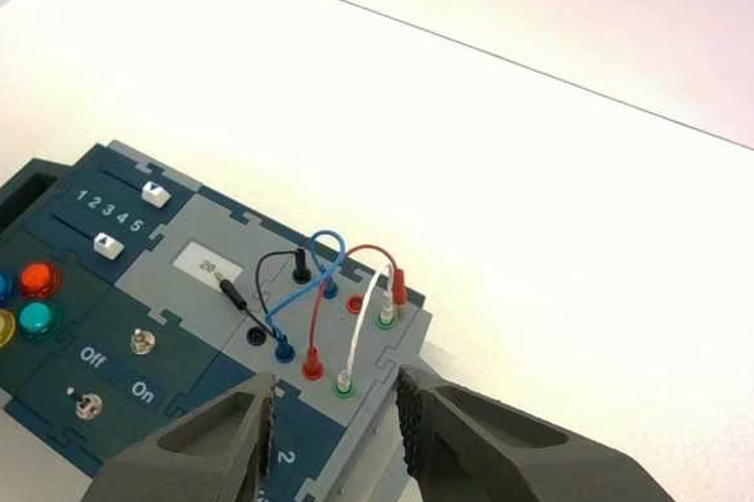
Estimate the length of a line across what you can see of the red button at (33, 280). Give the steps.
Physical span: about 2.8 cm
Opposite edges: (19, 280), (60, 280)
Span in the image = 60 - 19 = 41 px
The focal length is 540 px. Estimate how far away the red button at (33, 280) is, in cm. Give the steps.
Depth = focal length * physical span / span in the image = 540 * 2.8 / 41 = 36.9 cm
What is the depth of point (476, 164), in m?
0.54
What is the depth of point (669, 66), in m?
0.55
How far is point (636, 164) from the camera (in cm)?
53.5
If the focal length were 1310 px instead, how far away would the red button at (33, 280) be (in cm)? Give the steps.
Depth = focal length * physical span / span in the image = 1310 * 2.8 / 41 = 89.5 cm
